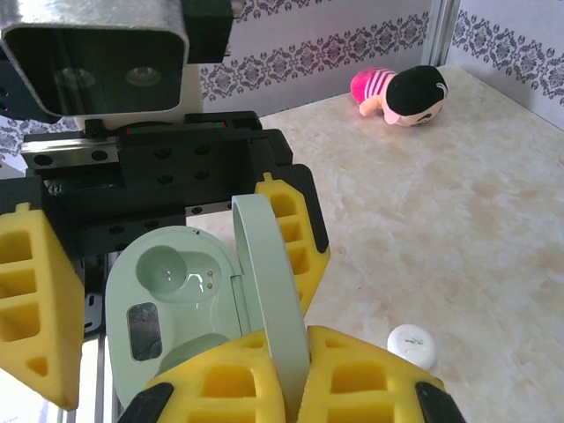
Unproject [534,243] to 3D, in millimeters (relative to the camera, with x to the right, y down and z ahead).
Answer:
(323, 36, 440)

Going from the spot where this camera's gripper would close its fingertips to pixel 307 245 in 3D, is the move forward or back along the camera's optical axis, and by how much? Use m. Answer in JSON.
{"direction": "forward", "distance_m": 0.045}

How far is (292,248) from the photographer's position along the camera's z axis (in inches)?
5.33

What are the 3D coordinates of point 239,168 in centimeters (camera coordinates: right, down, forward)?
(-2.0, -2.2, 16.1)

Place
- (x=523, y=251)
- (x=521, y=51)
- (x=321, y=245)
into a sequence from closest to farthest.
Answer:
1. (x=321, y=245)
2. (x=523, y=251)
3. (x=521, y=51)

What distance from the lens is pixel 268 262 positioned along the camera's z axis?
76 mm

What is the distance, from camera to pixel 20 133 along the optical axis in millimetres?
633

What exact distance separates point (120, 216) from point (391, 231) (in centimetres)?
39.6

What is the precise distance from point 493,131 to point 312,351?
2.146 feet

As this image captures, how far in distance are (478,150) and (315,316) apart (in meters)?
0.398

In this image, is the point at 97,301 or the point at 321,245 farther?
the point at 97,301

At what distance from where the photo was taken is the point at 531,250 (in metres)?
0.434

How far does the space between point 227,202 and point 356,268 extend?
308 mm

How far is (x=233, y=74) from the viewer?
2.263 ft

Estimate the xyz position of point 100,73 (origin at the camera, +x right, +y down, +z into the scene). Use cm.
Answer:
(-4.9, -3.8, 9.3)

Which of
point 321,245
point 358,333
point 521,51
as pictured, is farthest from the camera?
point 521,51

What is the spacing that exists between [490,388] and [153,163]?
0.378 m

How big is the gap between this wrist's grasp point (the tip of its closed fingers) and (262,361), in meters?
0.023

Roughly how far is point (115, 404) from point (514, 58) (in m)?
0.816

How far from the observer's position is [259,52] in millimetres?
676

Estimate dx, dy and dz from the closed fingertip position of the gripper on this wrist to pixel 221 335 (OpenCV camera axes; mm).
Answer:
(-19, 2, 14)

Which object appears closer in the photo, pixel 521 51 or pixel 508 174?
pixel 508 174

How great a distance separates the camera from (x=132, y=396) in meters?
0.100

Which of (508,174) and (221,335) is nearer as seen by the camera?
(221,335)

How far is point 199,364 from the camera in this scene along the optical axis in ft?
0.232

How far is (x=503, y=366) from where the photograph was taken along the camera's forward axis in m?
0.350

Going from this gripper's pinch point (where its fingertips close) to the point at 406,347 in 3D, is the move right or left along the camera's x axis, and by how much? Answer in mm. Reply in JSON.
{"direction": "right", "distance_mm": 127}
